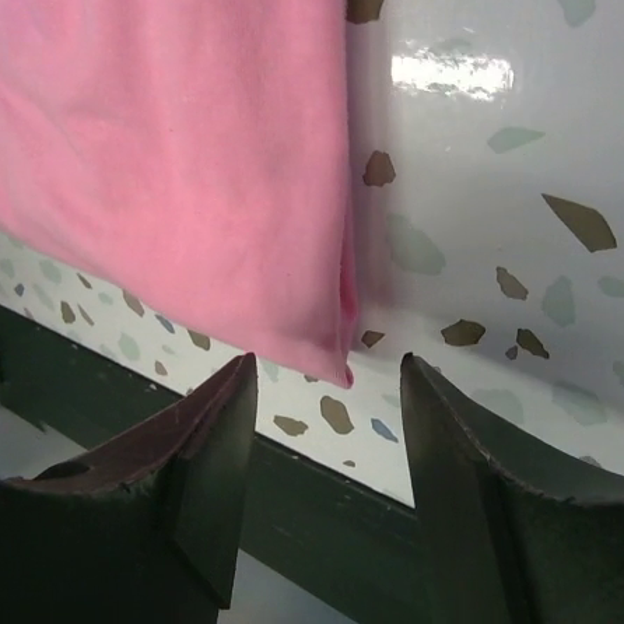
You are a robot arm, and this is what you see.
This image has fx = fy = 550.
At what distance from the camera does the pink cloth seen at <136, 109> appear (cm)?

15.1

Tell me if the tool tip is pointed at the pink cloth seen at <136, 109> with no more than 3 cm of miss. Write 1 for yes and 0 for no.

0

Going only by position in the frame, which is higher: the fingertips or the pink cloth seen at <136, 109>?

the pink cloth seen at <136, 109>

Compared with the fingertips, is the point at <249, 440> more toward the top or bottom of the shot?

bottom

